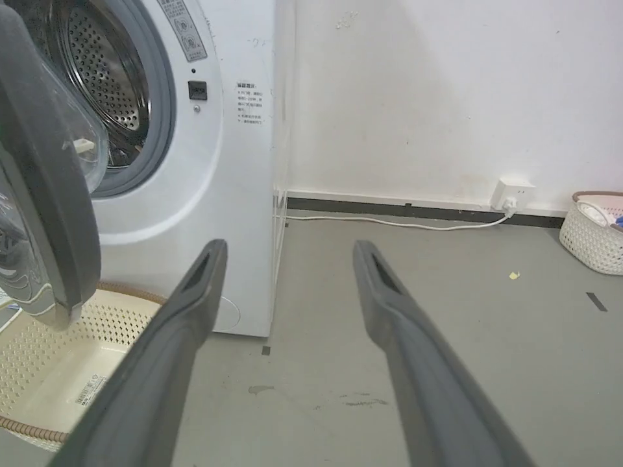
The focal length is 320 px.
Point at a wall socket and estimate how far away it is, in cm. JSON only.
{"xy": [514, 189], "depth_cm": 95.0}
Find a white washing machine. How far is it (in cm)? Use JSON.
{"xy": [122, 117], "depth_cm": 81.3}
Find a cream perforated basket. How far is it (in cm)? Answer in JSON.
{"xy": [27, 380], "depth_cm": 54.2}
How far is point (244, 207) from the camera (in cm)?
46.0
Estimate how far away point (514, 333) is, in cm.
69.4
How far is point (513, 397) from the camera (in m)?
0.57
